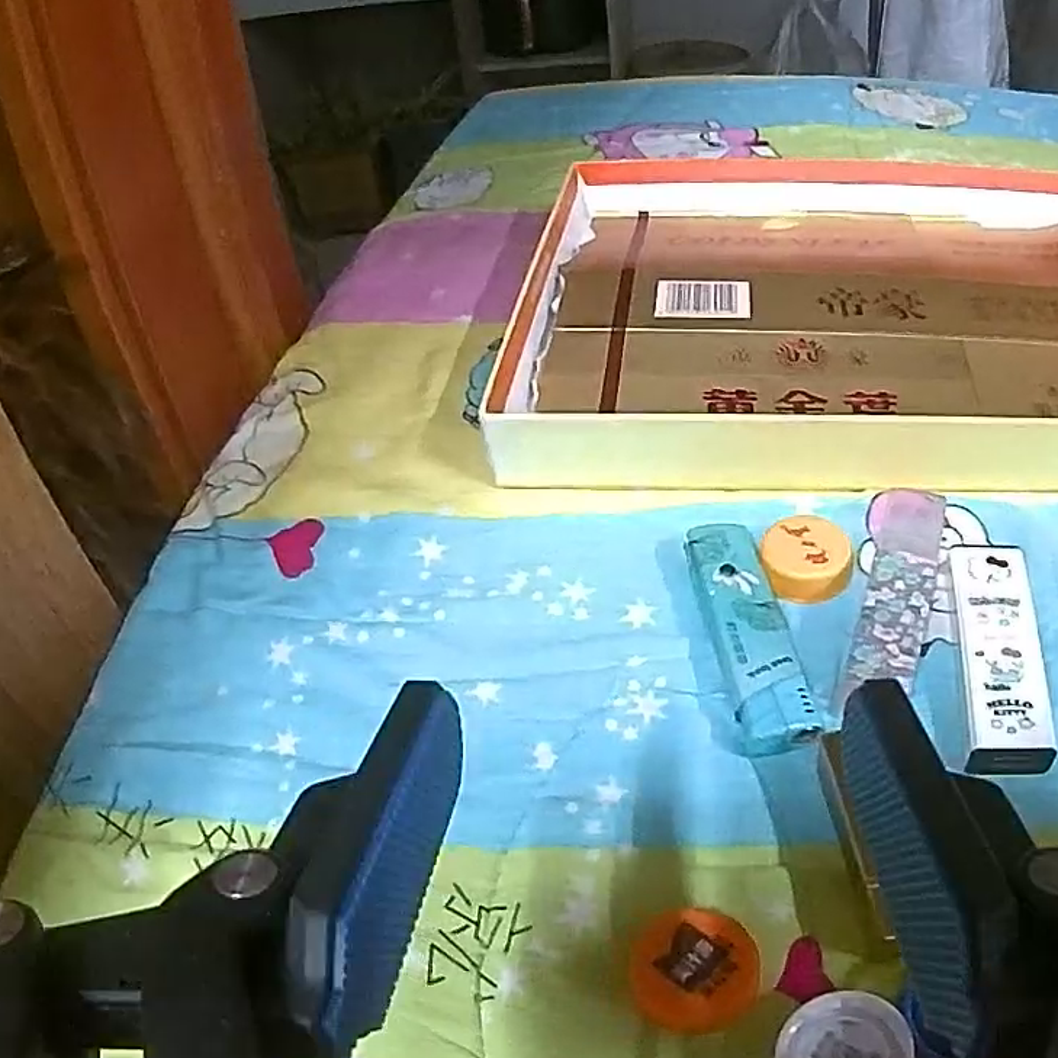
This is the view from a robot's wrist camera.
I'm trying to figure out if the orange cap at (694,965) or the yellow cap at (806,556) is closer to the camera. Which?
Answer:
the orange cap
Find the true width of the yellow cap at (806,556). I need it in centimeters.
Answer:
3.0 cm
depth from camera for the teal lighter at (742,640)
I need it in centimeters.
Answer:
25.4 cm
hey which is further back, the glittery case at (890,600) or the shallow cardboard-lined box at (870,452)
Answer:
the shallow cardboard-lined box
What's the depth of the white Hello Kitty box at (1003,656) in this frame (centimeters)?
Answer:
24.0 cm
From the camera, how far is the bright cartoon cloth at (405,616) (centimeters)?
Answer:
27.6 cm
